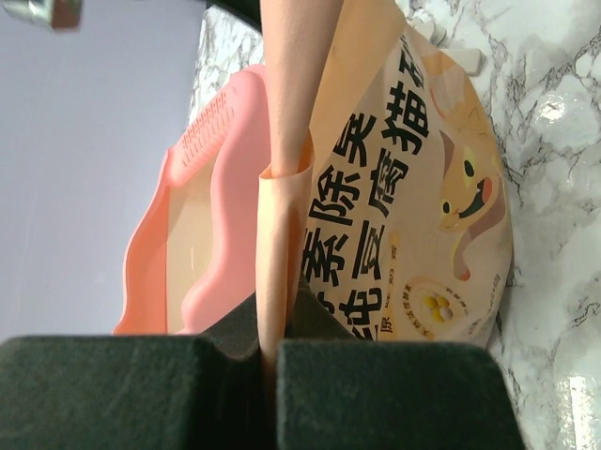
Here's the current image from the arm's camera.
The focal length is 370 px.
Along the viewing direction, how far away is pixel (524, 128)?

approx. 28.9 cm

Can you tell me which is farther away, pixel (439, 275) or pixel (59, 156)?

pixel (59, 156)

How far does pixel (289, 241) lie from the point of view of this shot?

approx. 7.5 cm

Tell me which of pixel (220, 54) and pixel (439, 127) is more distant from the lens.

pixel (220, 54)

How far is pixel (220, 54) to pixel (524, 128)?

approx. 62.3 cm

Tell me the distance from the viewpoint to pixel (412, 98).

approx. 16.8 cm

